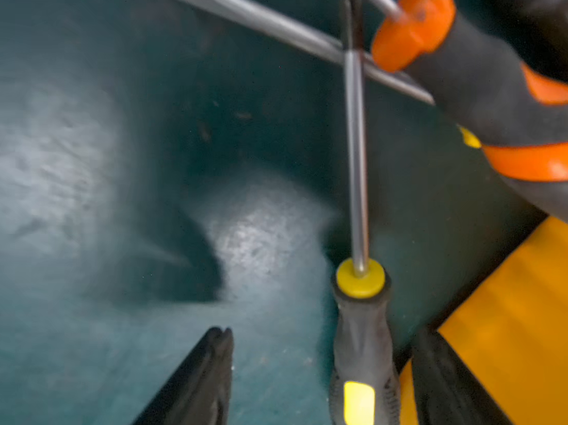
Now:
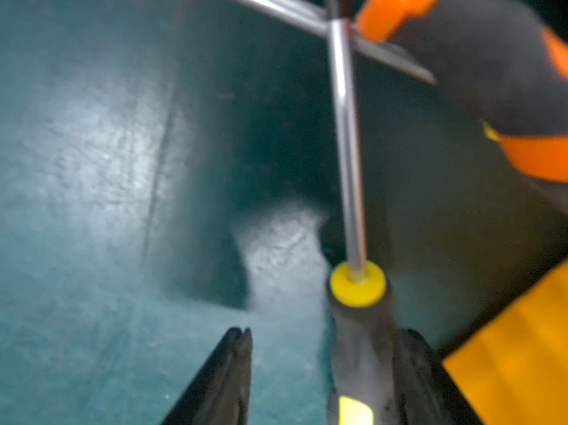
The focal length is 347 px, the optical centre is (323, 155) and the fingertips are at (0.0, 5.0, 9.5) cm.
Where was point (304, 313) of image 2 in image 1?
[306, 311]
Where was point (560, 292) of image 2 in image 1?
[520, 270]
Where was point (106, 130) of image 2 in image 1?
[128, 152]
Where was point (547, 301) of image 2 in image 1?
[510, 278]
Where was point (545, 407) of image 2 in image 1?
[516, 365]
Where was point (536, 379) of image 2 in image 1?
[508, 346]
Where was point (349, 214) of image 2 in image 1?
[355, 216]
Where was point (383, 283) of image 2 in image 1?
[383, 275]
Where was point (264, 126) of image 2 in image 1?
[277, 142]
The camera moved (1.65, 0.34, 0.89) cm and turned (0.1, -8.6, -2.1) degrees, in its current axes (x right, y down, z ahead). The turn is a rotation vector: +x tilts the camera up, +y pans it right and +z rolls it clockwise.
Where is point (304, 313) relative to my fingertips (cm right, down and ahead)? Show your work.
Match in image 1: (306, 311)
Lens distortion: small
With the camera's turn undone = (306, 311) rotated by (-0.1, 8.6, 2.1) degrees = (352, 312)
Shift in x = 352 − 304 = 48 px
Pixels from centre = 352 − 323 = 29 px
Depth = (focal length × move right − pixels from centre × move ahead) / shift = (347 × 1.65 − 29 × 0.89) / 48 = (572.55 − 25.81) / 48 = 546.74 / 48 = 11.4 cm
Right of the camera ≈ -0.6 cm
Down from the camera ≈ 4.9 cm
From the fingertips = (right, down, depth) − fingertips = (-0.6, 4.9, 11.4) − (0.0, 5.0, 9.5) = (-0.6, -0.1, 1.9) cm
If I closed now, would that point be between the fingertips? no
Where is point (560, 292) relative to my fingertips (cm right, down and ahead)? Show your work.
Match in image 1: (520, 270)
Lens distortion: small
With the camera's turn undone = (520, 270) rotated by (-0.1, 8.6, 2.1) degrees = (591, 292)
Shift in x = 591 − 560 = 31 px
Pixels from centre = 591 − 323 = 268 px
Depth = (focal length × move right − pixels from centre × move ahead) / shift = (347 × 1.65 − 268 × 0.89) / 31 = (572.55 − 238.52) / 31 = 334.03 / 31 = 10.8 cm
Right of the camera ≈ 7.4 cm
Down from the camera ≈ 4.0 cm
From the fingertips = (right, down, depth) − fingertips = (7.4, 4.0, 10.8) − (0.0, 5.0, 9.5) = (7.4, -1.0, 1.3) cm
If I closed now, would that point be between the fingertips? no
